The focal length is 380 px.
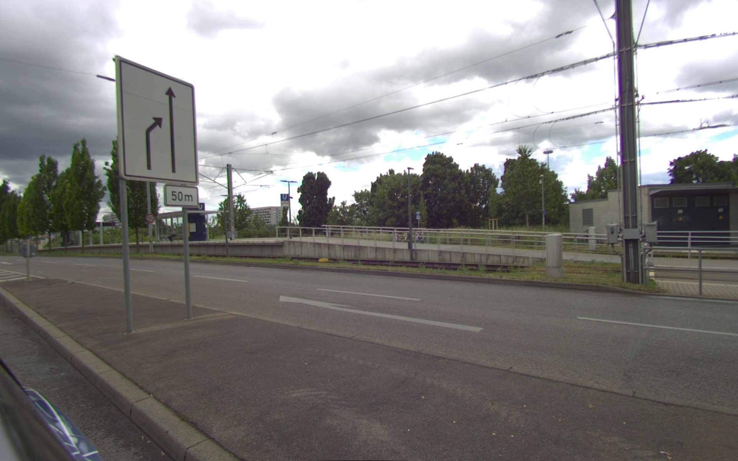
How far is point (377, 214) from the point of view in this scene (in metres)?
46.5

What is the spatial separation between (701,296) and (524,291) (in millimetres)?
3361

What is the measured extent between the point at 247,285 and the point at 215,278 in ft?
7.63

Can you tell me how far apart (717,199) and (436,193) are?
24535 mm

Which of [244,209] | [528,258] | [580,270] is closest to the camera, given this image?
[580,270]

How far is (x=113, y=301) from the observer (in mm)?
7540

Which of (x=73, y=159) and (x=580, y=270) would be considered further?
(x=73, y=159)

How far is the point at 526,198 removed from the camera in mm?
32003

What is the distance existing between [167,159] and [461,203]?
137 ft

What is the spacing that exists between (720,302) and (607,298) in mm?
1849

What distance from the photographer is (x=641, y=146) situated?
930cm

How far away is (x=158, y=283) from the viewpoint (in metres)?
11.7

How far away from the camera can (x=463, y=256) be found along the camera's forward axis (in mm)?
18098

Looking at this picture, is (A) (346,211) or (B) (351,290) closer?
(B) (351,290)

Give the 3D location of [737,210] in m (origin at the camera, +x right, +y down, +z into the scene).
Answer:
(23.79, -1.14, 24.42)

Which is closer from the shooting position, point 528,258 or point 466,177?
point 528,258

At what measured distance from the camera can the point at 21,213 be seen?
156 feet

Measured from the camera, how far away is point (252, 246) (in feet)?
92.4

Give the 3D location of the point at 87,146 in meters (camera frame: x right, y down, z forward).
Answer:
(-25.02, -7.25, 34.80)

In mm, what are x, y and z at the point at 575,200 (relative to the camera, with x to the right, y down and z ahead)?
(20998, -2792, 37949)

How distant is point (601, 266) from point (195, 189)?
13849 mm

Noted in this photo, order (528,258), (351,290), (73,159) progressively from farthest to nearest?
1. (73,159)
2. (528,258)
3. (351,290)

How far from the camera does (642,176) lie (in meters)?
9.36
